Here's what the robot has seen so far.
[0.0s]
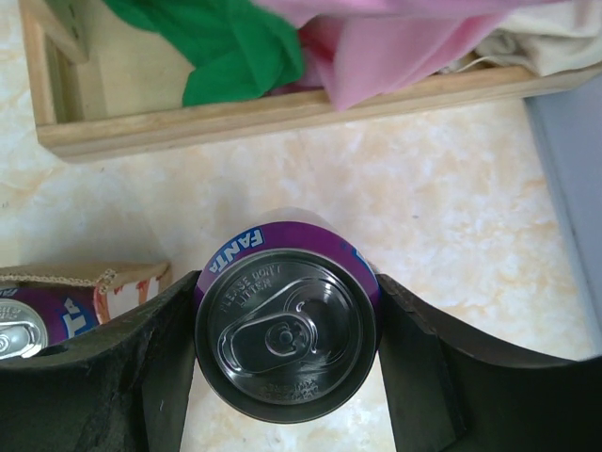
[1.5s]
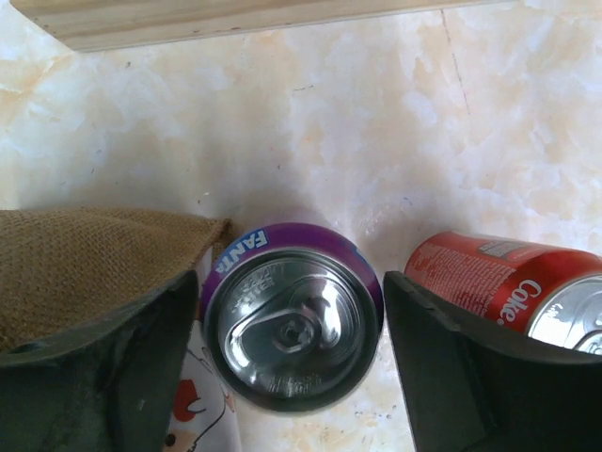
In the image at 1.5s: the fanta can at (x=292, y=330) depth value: 115 millimetres
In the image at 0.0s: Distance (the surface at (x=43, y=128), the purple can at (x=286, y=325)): 290 millimetres
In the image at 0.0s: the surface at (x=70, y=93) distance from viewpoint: 328 millimetres
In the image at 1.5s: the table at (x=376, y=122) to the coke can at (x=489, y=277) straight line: 120 millimetres
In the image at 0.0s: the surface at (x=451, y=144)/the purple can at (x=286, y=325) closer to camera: The purple can at (x=286, y=325)
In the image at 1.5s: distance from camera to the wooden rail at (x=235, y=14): 195 millimetres
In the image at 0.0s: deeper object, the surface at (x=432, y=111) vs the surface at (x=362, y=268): The surface at (x=432, y=111)
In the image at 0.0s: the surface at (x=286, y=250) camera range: 109 millimetres
